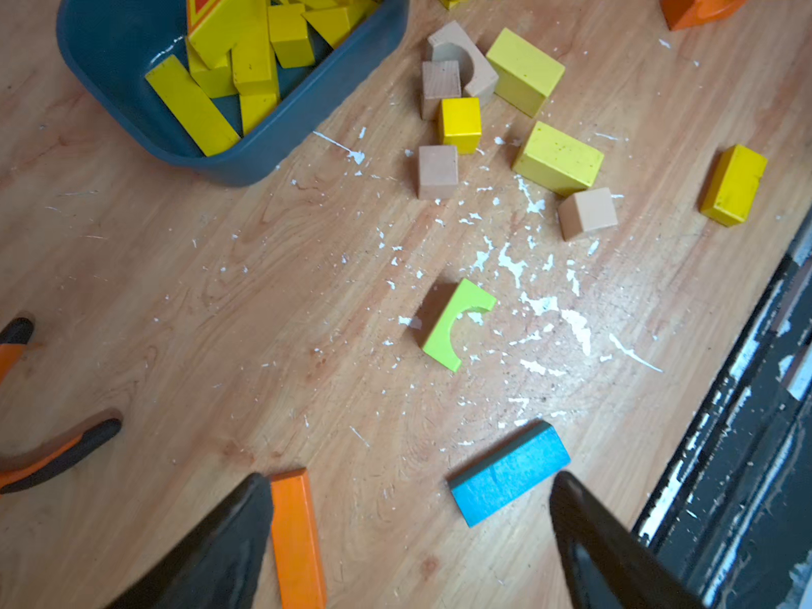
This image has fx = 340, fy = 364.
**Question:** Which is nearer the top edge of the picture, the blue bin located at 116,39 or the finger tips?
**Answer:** The blue bin located at 116,39.

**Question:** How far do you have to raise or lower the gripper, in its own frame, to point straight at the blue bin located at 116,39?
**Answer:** Up by 0.134 m.

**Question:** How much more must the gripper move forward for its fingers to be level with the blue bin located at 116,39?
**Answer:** 0.253 m.

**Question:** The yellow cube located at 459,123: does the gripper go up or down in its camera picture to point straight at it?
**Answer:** Up.

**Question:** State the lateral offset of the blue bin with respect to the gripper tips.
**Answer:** Left by 0.223 m.

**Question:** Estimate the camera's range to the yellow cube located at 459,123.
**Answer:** 0.267 m.

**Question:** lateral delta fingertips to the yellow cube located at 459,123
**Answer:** Right by 0.040 m.

